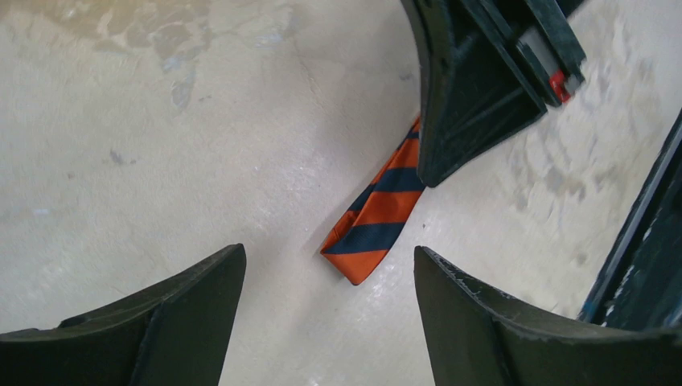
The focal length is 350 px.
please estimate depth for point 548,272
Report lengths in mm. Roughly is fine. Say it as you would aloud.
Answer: three hundred eight millimetres
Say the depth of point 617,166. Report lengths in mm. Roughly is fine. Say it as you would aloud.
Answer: three hundred forty-six millimetres
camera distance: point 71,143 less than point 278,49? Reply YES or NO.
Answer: YES
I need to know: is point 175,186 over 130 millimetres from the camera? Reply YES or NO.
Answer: YES
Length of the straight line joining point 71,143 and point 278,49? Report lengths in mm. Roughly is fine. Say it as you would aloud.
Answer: one hundred fifty-seven millimetres
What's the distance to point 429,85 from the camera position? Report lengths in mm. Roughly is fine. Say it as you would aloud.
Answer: one hundred ninety-seven millimetres
